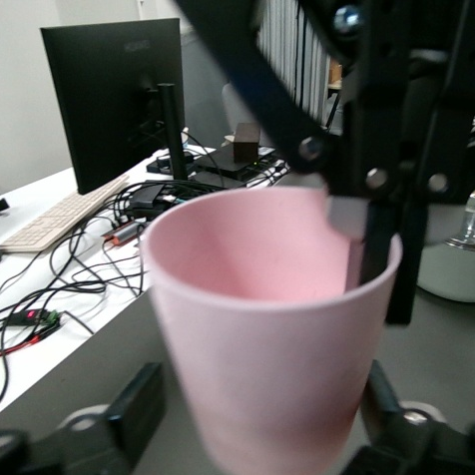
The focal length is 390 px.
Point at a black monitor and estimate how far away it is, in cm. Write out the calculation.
Pixel: (116, 72)
Opposite edges: (110, 23), (121, 173)
Span in the image = √((121 − 110)² + (173 − 23)²) = 150 px
Physical span ≈ 32.1 cm
Depth = focal length × physical span ÷ span in the image = 390 × 32.1 ÷ 150 = 83.5 cm
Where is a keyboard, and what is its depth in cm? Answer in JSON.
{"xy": [47, 229], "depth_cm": 94.9}
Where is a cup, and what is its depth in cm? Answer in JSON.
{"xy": [270, 346], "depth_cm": 8.7}
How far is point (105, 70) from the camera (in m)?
0.810
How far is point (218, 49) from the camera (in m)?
0.099
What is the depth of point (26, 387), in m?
0.589
